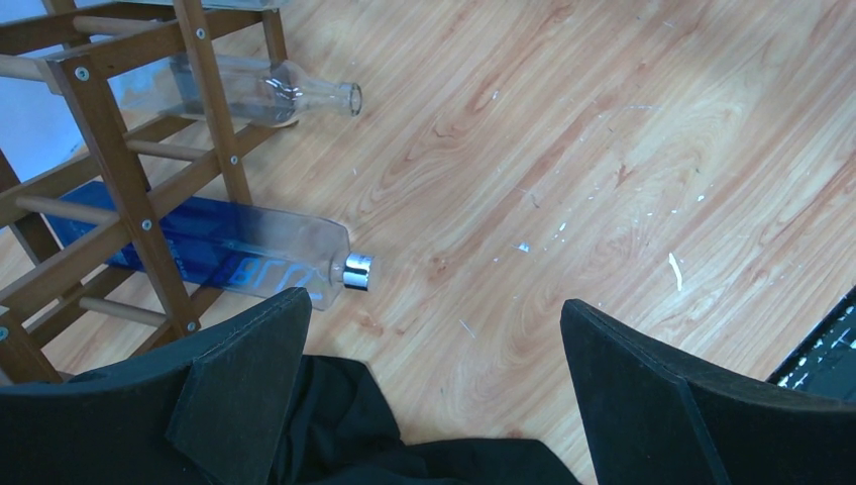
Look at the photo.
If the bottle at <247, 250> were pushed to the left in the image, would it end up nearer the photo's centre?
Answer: no
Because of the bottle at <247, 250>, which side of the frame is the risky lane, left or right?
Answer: left
